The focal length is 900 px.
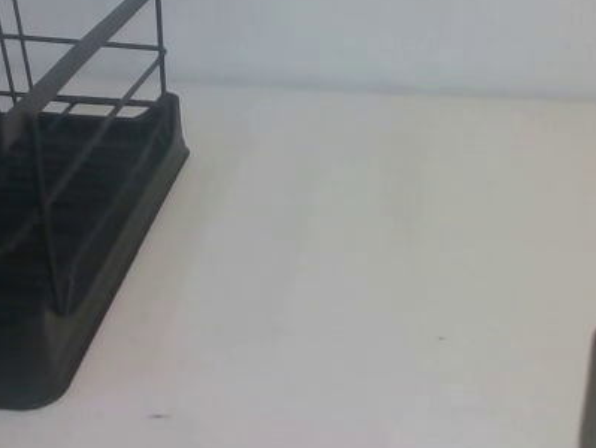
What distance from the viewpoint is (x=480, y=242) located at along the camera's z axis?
1.749 ft

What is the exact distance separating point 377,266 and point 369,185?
108mm

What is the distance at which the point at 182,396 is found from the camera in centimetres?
40.0

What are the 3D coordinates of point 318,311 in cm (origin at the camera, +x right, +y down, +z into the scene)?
(1.1, 4.5, 46.3)

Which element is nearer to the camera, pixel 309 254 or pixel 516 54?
pixel 309 254

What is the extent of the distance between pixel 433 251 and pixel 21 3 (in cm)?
43.3

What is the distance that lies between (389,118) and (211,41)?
6.76 inches

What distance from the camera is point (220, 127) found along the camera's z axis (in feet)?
2.267

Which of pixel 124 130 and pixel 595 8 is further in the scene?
pixel 595 8

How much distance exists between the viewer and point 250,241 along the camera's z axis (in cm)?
52.9

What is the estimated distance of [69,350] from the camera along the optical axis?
1.333ft

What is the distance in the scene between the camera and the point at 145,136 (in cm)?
58.1

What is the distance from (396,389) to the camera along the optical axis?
0.408 metres

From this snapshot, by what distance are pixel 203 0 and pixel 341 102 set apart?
0.143m

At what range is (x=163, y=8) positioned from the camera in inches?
29.85

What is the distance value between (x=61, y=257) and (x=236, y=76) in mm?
385

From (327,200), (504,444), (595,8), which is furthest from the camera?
(595,8)

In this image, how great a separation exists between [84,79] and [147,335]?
0.390m

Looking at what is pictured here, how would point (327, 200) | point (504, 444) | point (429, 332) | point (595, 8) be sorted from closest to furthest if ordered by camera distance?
point (504, 444)
point (429, 332)
point (327, 200)
point (595, 8)

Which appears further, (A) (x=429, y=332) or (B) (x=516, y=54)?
(B) (x=516, y=54)

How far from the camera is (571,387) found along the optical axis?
412 millimetres

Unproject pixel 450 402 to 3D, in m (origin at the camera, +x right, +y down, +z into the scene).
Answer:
(0.067, 0.079, 0.400)

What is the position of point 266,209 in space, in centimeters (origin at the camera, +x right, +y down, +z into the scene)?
(-2.0, -0.9, 56.6)
